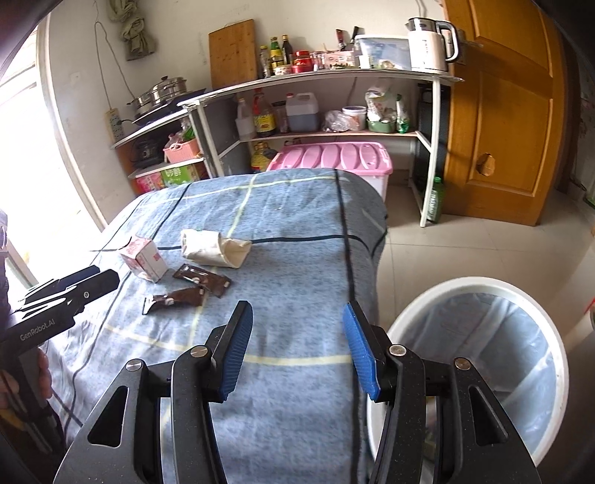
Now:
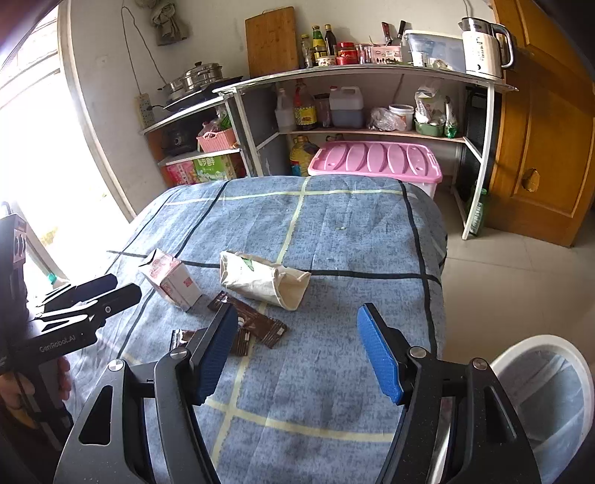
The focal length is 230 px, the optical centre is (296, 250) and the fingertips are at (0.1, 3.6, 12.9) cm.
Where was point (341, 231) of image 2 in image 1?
[278, 211]
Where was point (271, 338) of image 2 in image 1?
[219, 290]
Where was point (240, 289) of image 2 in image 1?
[195, 256]
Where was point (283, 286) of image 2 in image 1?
[229, 251]
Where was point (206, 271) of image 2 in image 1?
[172, 252]
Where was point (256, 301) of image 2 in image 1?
[209, 266]
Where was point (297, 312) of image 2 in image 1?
[239, 269]
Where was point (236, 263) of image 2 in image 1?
[193, 236]
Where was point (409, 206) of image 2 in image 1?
[339, 187]
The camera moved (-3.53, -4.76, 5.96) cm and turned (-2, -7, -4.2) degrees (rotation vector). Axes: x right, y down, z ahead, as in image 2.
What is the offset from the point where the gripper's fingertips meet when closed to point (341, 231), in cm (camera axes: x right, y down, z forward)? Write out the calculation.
In image 1: (278, 211)
Lens distortion: small
Without the rotation = (278, 211) rotated by (2, 7, 4.2) degrees = (309, 203)
Disparity in x = 309 - 341 = -32 px
Pixels from centre = 309 - 296 = 13 px
Depth = (focal length × move right - pixels from centre × move ahead) / disparity = (230 × (-3.53) - 13 × 5.96) / (-32) = (-811.9 - 77.48) / (-32) = -889.38 / (-32) = 27.8 cm
Right of the camera = (x - centre x) × depth / focal length = (341 - 296) × 27.8 / 230 = 5.4 cm
Down from the camera = (y - centre y) × depth / focal length = (231 - 250) × 27.8 / 230 = -2.3 cm
Offset = (right, down, depth) - fingertips = (5.4, -2.3, 27.8) - (0.1, 3.6, 12.9) = (5.3, -5.9, 14.9) cm
Between the fingers? no
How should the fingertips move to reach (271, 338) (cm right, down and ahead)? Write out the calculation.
In image 1: (219, 290)
Lens distortion: small
Without the rotation = (219, 290) rotated by (2, 7, 4.2) degrees = (247, 276)
Disparity in y = 276 - 338 = -62 px
Pixels from centre = 276 - 250 = 26 px
Depth = (focal length × move down - pixels from centre × move ahead) / disparity = (230 × (-4.76) - 26 × 5.96) / (-62) = (-1094.8 - 154.96) / (-62) = -1249.76 / (-62) = 20.2 cm
Right of the camera ≈ -2.3 cm
Down from the camera ≈ 8.2 cm
Offset = (right, down, depth) - fingertips = (-2.3, 8.2, 20.2) - (0.1, 3.6, 12.9) = (-2.4, 4.6, 7.3) cm
Between the fingers? no
